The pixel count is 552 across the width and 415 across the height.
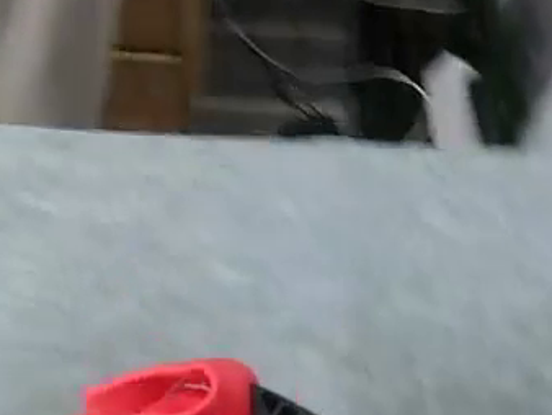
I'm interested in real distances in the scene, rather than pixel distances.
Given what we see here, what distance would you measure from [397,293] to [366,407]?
2.70 inches

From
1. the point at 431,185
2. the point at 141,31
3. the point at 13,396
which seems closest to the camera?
the point at 13,396

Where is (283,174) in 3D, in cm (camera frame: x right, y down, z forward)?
(0.4, -2.0, 45.3)

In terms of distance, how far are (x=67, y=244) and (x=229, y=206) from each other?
0.313 ft

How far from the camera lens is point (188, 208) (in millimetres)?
440

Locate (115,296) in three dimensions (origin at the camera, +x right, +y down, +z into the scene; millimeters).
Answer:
(-89, 49, 409)

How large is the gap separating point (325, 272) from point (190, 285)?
77 mm

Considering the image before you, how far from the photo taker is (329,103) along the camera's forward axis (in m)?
1.309

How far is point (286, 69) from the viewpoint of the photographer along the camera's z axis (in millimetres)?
1351

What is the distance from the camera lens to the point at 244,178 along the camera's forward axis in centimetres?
45.1

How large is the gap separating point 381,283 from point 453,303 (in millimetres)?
41

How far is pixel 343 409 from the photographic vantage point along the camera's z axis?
1.224 feet

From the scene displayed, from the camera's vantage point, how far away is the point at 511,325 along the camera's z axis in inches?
15.66

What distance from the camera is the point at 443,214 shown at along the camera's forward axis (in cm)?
43.7

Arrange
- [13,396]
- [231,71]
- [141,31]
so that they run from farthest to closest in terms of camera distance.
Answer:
[231,71], [141,31], [13,396]

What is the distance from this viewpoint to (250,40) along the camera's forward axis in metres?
1.387

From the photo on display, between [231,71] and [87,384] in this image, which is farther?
[231,71]

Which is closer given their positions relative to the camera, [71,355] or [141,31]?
[71,355]

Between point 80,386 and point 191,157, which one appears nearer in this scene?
point 80,386

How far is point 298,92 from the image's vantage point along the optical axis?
4.343ft

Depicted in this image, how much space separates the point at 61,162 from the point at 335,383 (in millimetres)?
216

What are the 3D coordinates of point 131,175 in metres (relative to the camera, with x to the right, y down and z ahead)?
(-0.088, -0.019, 0.453)

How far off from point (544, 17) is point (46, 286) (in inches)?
33.12
